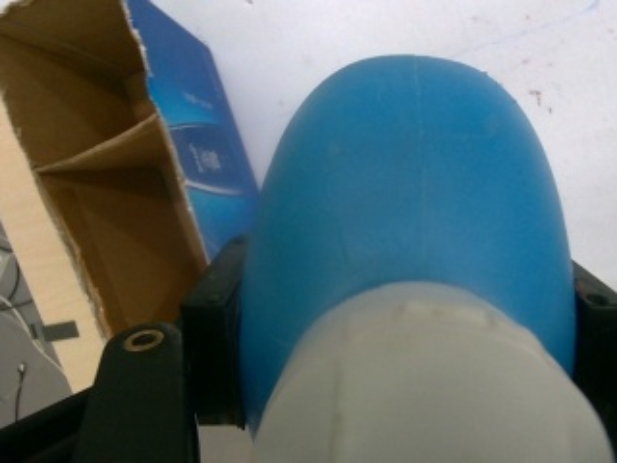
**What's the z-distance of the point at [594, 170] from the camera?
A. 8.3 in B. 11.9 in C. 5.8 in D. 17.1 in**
D. 17.1 in

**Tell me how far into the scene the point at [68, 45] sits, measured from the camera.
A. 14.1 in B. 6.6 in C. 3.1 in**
A. 14.1 in

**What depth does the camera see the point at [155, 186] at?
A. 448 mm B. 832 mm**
A. 448 mm

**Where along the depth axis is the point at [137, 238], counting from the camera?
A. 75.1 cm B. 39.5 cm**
B. 39.5 cm

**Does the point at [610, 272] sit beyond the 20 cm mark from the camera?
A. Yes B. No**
A. Yes

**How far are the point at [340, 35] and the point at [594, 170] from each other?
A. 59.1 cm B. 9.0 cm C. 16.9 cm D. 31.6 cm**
D. 31.6 cm

